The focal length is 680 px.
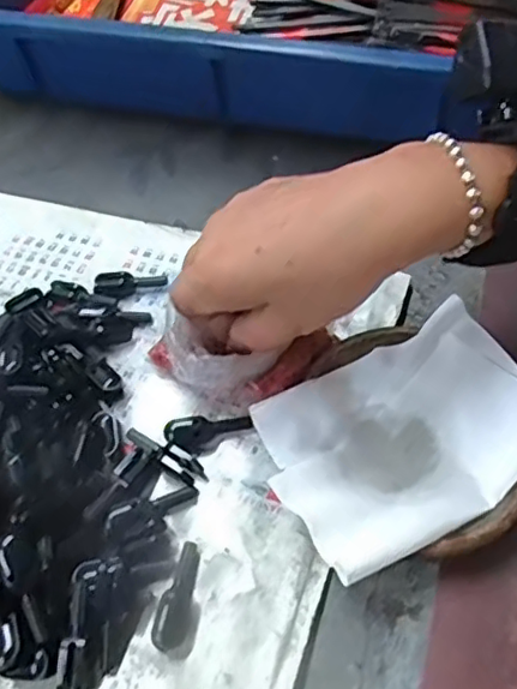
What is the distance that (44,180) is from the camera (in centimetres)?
46.7

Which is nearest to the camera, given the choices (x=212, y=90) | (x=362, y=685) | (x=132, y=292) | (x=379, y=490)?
(x=362, y=685)

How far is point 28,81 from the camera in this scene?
50.6 centimetres

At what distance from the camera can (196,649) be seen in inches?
11.58

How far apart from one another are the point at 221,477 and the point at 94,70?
307mm

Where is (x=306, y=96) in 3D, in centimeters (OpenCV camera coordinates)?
(3.2, -16.3, 43.5)

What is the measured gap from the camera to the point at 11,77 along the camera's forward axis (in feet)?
1.676

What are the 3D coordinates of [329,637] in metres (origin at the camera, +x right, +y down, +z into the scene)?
(0.030, 0.122, 0.291)

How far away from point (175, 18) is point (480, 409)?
43.5cm

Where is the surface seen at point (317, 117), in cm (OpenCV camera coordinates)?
(4.0, -15.4, 44.7)

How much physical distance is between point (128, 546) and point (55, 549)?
0.031 meters

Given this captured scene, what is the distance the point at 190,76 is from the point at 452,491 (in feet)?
1.021

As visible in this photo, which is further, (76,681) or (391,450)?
(391,450)

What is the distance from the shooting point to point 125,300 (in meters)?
0.403

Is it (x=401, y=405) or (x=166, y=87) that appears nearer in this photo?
(x=401, y=405)

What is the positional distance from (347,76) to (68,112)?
228 mm

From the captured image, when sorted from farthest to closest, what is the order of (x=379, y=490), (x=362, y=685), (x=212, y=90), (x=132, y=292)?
(x=212, y=90)
(x=132, y=292)
(x=379, y=490)
(x=362, y=685)

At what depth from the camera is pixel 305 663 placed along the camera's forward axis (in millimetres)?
287

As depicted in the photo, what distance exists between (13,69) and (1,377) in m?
0.276

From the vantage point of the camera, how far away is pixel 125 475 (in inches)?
12.88

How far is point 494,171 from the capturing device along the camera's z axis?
0.263m

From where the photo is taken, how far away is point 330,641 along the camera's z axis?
0.291 meters

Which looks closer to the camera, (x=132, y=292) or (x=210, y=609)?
(x=210, y=609)
